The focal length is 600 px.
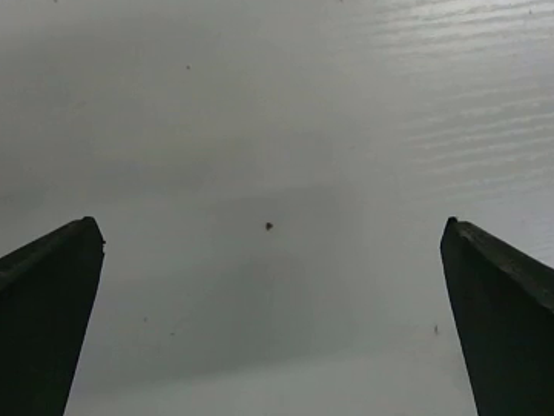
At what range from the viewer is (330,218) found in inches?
8.60

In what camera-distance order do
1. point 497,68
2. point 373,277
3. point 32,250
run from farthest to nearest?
point 373,277 → point 497,68 → point 32,250

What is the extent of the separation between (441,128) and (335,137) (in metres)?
0.037

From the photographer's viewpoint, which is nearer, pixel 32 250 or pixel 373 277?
pixel 32 250

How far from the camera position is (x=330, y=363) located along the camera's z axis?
0.767ft

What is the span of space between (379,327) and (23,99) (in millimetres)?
153

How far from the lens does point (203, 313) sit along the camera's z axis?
22.9 cm

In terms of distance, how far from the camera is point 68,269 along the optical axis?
0.436 feet

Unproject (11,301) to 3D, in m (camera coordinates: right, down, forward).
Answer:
(-0.046, 0.016, 0.107)

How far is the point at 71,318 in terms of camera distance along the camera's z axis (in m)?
0.136

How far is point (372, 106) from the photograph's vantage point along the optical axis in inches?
8.15

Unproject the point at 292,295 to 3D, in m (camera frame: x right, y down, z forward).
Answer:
(0.006, 0.032, 0.227)

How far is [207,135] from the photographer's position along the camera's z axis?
0.693ft

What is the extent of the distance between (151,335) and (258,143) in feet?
0.276

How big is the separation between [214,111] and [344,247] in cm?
6.8

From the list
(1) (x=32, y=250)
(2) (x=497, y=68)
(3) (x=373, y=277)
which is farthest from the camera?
(3) (x=373, y=277)

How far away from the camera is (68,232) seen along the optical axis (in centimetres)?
13.7

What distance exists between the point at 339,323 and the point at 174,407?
73mm

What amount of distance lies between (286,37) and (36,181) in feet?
0.337

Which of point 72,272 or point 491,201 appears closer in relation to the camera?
point 72,272

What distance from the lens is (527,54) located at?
0.201m

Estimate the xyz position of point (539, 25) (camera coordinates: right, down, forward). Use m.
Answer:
(0.090, -0.062, 0.198)
